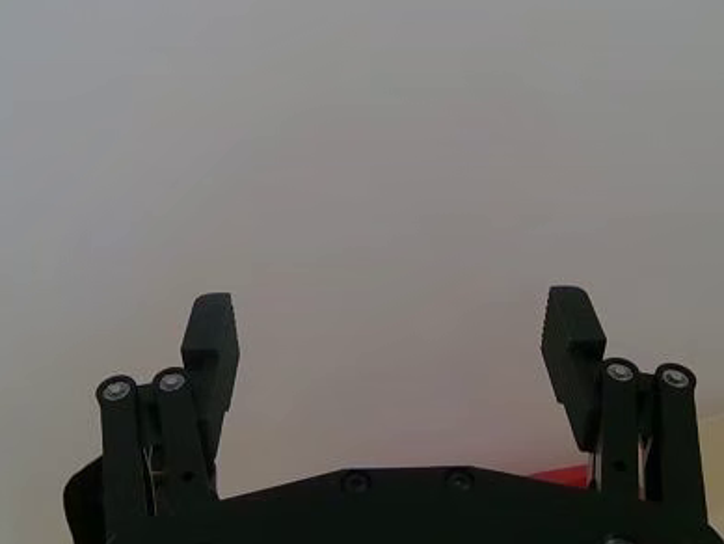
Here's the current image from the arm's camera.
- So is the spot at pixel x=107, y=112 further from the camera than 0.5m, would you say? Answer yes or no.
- no
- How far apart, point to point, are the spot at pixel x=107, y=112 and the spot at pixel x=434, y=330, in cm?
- approx. 21cm
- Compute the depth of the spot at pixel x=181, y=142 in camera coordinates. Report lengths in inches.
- approx. 14in
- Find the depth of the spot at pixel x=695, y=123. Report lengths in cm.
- approx. 44cm
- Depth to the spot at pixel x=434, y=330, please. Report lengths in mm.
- approx. 430mm
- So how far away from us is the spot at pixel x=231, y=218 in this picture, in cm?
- approx. 37cm
